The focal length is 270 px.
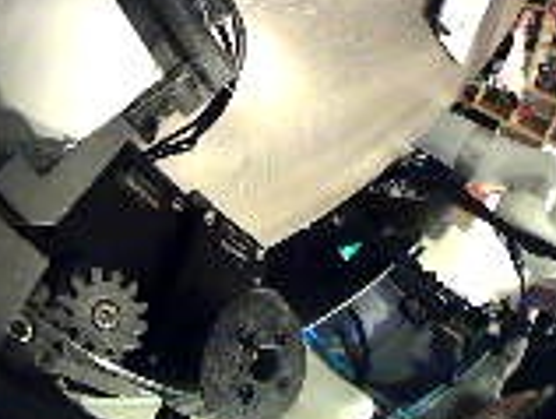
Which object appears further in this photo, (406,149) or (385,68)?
(406,149)

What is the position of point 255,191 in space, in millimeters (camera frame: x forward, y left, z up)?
(202, 16, 12)

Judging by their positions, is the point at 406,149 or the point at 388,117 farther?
the point at 406,149

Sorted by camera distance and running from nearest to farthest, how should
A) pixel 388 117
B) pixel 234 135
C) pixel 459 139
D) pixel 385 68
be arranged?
pixel 234 135, pixel 385 68, pixel 388 117, pixel 459 139

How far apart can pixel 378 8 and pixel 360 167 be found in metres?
0.17

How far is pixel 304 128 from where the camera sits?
0.18 meters

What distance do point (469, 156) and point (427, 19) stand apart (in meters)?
0.34

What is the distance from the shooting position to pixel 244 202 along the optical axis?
0.20 metres

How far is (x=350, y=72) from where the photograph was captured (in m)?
0.16

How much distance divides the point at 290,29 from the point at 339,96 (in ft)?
0.24

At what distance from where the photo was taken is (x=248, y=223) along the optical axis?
233mm

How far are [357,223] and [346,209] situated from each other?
3.1cm

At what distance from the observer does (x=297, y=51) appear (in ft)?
0.40

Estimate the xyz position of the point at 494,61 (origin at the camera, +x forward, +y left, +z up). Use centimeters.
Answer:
(116.5, -127.8, 61.1)

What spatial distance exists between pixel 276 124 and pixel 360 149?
0.12m

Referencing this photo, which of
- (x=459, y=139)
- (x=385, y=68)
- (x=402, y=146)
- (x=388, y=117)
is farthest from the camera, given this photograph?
(x=459, y=139)

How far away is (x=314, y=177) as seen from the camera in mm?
236

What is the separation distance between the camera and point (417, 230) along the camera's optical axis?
530mm

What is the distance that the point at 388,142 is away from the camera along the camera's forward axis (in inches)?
11.12

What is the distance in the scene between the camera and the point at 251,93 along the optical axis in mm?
130

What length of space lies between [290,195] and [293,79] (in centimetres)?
11.2

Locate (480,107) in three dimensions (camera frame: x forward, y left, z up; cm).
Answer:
(211.5, -189.1, 64.4)

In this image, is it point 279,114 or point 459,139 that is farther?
point 459,139
